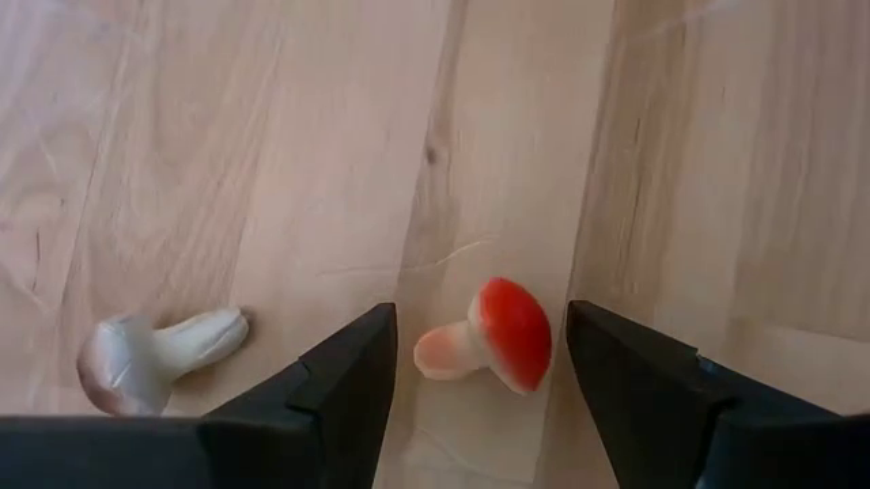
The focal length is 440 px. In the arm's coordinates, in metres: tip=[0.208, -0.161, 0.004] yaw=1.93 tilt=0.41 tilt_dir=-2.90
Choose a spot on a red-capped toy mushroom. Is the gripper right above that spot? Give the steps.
Red-capped toy mushroom: pixel (492, 337)
Going straight down, the gripper lands at: (479, 325)
Gap right in the image ~ 0.002 m
Gap up in the image ~ -0.002 m
Image right, in the arm's axes = (cos(yaw), sin(yaw)) = (cos(1.93), sin(1.93)) = (-0.352, 0.936)
Image up, in the arm's axes = (-sin(yaw), cos(yaw)) = (-0.936, -0.352)
Move = gap right * image right + gap up * image up = 0.002 * (-0.352, 0.936) + (-0.002) * (-0.936, -0.352) = (0.001, 0.003) m
Goal = tip + move = (0.208, -0.161) + (0.001, 0.003) = (0.209, -0.158) m
Length of the move = sqrt(0.001**2 + 0.003**2) = 0.003 m
Lined up (within 0.02 m)? 0.003 < 0.02, so yes
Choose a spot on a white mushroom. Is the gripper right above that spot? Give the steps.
White mushroom: pixel (154, 356)
Going straight down, the gripper lands at: (479, 325)
Gap right in the image ~ -0.080 m
Gap up in the image ~ -0.007 m
Image right, in the arm's axes = (cos(yaw), sin(yaw)) = (cos(1.93), sin(1.93)) = (-0.352, 0.936)
Image up, in the arm's axes = (-sin(yaw), cos(yaw)) = (-0.936, -0.352)
Move = gap right * image right + gap up * image up = -0.080 * (-0.352, 0.936) + (-0.007) * (-0.936, -0.352) = (0.035, -0.072) m
Goal = tip + move = (0.208, -0.161) + (0.035, -0.072) = (0.243, -0.233) m
Length of the move = sqrt(0.035**2 + (-0.072)**2) = 0.080 m
Lined up (within 0.02 m)? 0.080 >= 0.02, so no
